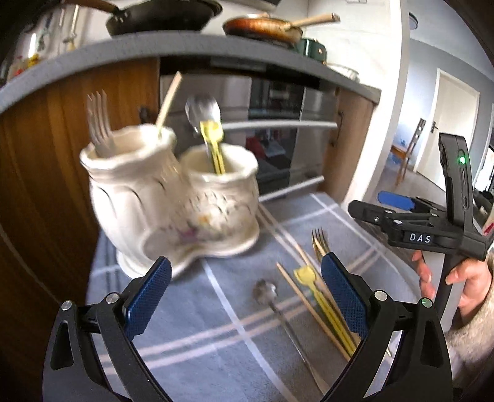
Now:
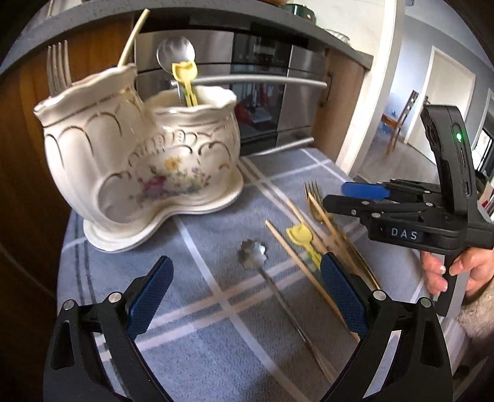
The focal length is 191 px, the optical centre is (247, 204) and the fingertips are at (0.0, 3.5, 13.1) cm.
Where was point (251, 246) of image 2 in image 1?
[264, 284]
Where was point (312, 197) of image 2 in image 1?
[318, 243]
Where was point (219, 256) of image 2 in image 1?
[237, 291]
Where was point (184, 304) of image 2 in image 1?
[207, 328]
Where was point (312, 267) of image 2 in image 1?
[314, 303]
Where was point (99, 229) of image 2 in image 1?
[137, 265]
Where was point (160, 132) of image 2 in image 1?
[195, 194]
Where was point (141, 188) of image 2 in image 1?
[178, 236]
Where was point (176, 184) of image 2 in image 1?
[206, 235]
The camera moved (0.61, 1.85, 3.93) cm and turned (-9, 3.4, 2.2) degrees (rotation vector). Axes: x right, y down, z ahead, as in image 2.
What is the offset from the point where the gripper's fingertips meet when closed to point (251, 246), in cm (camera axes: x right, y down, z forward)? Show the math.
Match in image 1: (264, 284)
Lens distortion: small
Without the rotation = (264, 284) rotated by (9, -3.4, -2.2) degrees = (254, 250)
Disparity in y = 250 - 246 = 4 px, too small to triangulate
Estimated depth ≈ 17.9 cm
Right of the camera = (x - centre x) * depth / focal length = (251 - 247) * 17.9 / 191 = 0.4 cm
Down from the camera = (y - centre y) * depth / focal length = (246 - 204) * 17.9 / 191 = 3.9 cm
Offset = (right, down, depth) - fingertips = (0.4, 3.9, 17.9) - (0.0, 3.5, 13.1) = (0.4, 0.4, 4.8) cm
Is that point where the fingertips would close? no
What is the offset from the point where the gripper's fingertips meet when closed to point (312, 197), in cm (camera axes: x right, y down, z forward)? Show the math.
Match in image 1: (318, 243)
Lens distortion: too large to triangulate
Estimated depth ≈ 22.5 cm
Right of the camera ≈ 8.1 cm
Down from the camera ≈ -0.8 cm
Offset = (right, down, depth) - fingertips = (8.1, -0.8, 22.5) - (0.0, 3.5, 13.1) = (8.1, -4.3, 9.4) cm
Is that point where the fingertips would close? no
